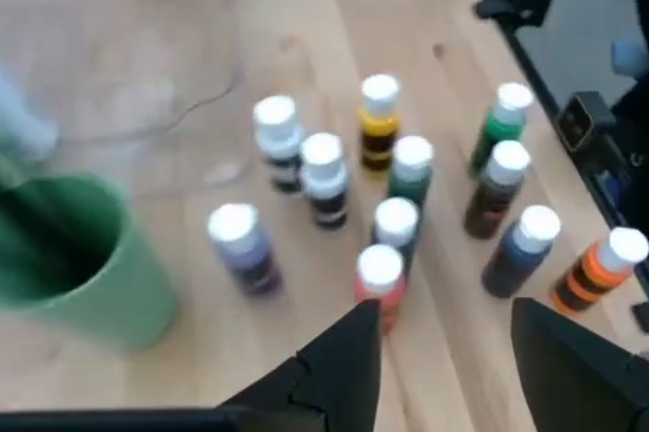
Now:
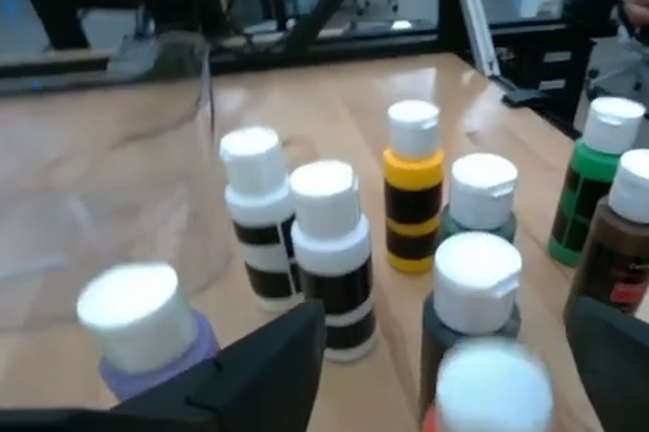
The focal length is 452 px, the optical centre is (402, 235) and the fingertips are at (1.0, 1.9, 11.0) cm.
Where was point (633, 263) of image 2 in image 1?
[495, 203]
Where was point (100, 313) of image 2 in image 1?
[218, 231]
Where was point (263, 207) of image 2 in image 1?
[281, 150]
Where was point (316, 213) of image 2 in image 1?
[315, 168]
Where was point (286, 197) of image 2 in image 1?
[295, 145]
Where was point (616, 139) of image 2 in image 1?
[512, 117]
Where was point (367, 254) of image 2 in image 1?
[344, 186]
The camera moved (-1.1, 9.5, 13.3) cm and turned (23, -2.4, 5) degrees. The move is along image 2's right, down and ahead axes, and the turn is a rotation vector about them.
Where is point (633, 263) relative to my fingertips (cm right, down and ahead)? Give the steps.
Match in image 1: (495, 203)
Lens distortion: small
Corrected for the turn = (495, 203) rotated by (-23, 2.4, -5) degrees = (525, 381)
Disparity in y = 381 - 263 = 118 px
Pixels from centre = 381 - 235 = 146 px
Depth = (focal length · move down - pixels from centre · move ahead) / disparity = (452 · 9.5 - 146 · 13.3) / 118 = (4294 - 1941.8) / 118 = 2352.2 / 118 = 19.9 cm
Right of the camera = (x - centre x) · depth / focal length = (633 - 402) · 19.9 / 452 = 10.2 cm
Down from the camera = (y - centre y) · depth / focal length = (263 - 235) · 19.9 / 452 = 1.2 cm
Offset = (right, down, depth) - fingertips = (10.2, 1.2, 19.9) - (1.0, 1.9, 11.0) = (9.2, -0.7, 8.9) cm
Is that point where the fingertips would close? no
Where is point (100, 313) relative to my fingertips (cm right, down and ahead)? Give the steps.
Match in image 1: (218, 231)
Lens distortion: small
Corrected for the turn = (218, 231) rotated by (-23, 2.4, -5) degrees = (233, 438)
Disparity in x = 233 - 100 = 133 px
Pixels from centre = 233 - 402 = -169 px
Depth = (focal length · move right - pixels from centre · move ahead) / disparity = (452 · (-1.1) - (-169) · 13.3) / 133 = (-497.2 - (-2247.7)) / 133 = 1750.5 / 133 = 13.2 cm
Right of the camera = (x - centre x) · depth / focal length = (100 - 402) · 13.2 / 452 = -8.8 cm
Down from the camera = (y - centre y) · depth / focal length = (313 - 235) · 13.2 / 452 = 2.3 cm
Offset = (right, down, depth) - fingertips = (-8.8, 2.3, 13.2) - (1.0, 1.9, 11.0) = (-9.8, 0.4, 2.2) cm
Is that point where the fingertips would close? no
